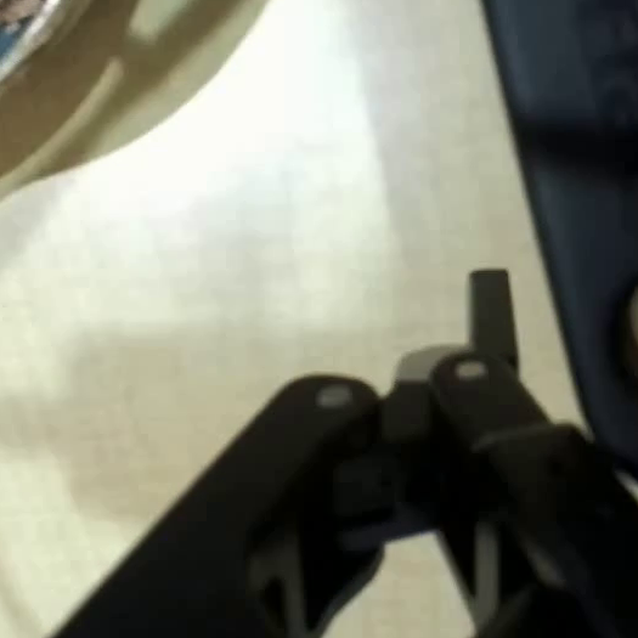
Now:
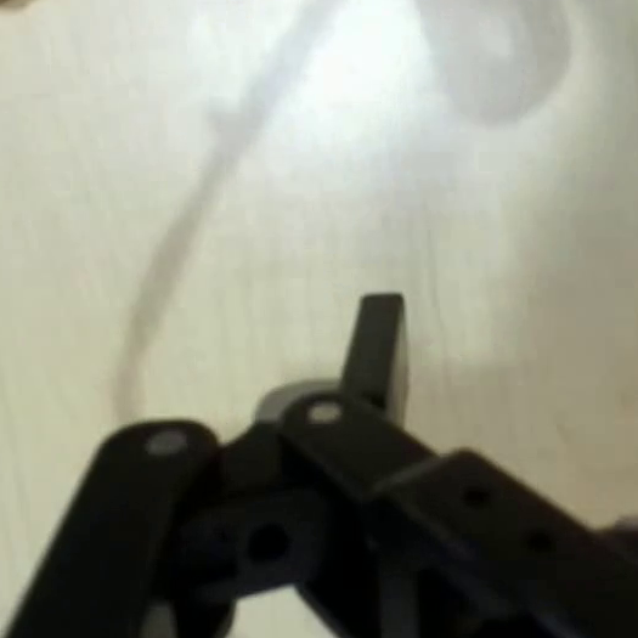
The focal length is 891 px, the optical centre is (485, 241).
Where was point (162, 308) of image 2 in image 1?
hidden
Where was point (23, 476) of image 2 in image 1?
out of view
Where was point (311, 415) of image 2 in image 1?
on the gripper
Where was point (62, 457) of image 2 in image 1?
out of view
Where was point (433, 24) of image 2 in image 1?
hidden
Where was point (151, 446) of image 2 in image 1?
on the gripper
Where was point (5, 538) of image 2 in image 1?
out of view
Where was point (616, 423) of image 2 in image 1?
out of view
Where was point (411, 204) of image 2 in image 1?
hidden
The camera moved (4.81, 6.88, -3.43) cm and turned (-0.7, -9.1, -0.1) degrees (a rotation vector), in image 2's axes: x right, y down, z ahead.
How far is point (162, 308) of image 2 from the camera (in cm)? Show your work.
Same point in image 1: hidden, so can't triangulate
Estimated depth ≈ 29.0 cm
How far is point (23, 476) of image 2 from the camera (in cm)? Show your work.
Same point in image 1: out of view, so can't triangulate
Estimated depth ≈ 33.4 cm
